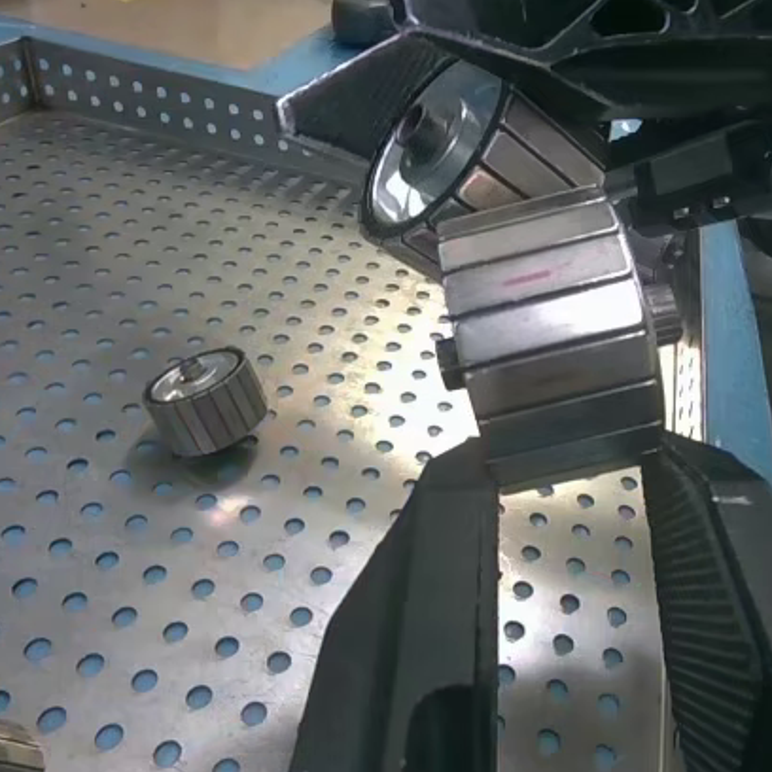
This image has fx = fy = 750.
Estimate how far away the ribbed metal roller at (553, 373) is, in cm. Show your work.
Actual span: about 3.7 cm
Edges: (516, 204), (575, 474)
Apparent span = sqrt((575 - 516)^2 + (474 - 204)^2) = 276 px
Depth = focal length * actual span / apparent span = 750 * 3.7 / 276 = 10.1 cm
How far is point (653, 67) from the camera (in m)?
0.10
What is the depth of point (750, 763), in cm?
6.3
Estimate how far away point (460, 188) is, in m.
0.11
